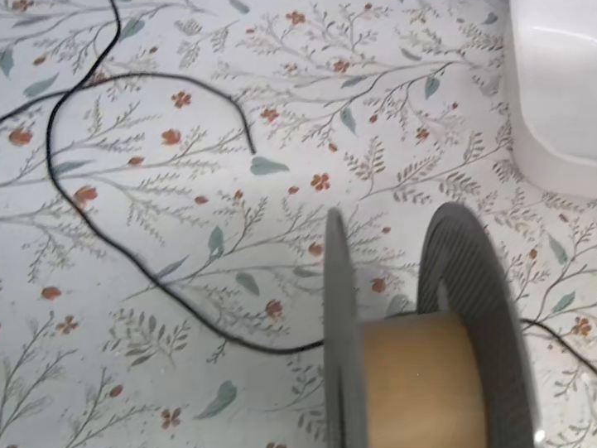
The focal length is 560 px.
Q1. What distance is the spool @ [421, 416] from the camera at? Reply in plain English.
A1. From the viewpoint of this photo, the spool @ [421, 416] is 9.3 inches away.

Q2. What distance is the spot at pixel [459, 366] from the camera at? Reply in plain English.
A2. From the viewpoint of this photo, the spot at pixel [459, 366] is 9.6 inches away.

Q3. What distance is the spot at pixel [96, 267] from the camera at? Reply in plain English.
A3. From the viewpoint of this photo, the spot at pixel [96, 267] is 17.7 inches away.

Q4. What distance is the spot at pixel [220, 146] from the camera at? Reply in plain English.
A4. From the viewpoint of this photo, the spot at pixel [220, 146] is 19.8 inches away.

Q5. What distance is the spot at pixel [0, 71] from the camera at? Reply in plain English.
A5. From the viewpoint of this photo, the spot at pixel [0, 71] is 21.3 inches away.

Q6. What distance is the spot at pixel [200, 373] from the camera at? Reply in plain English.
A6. From the viewpoint of this photo, the spot at pixel [200, 373] is 16.1 inches away.

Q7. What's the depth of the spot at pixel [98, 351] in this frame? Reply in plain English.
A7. The distance from the camera to the spot at pixel [98, 351] is 16.6 inches.

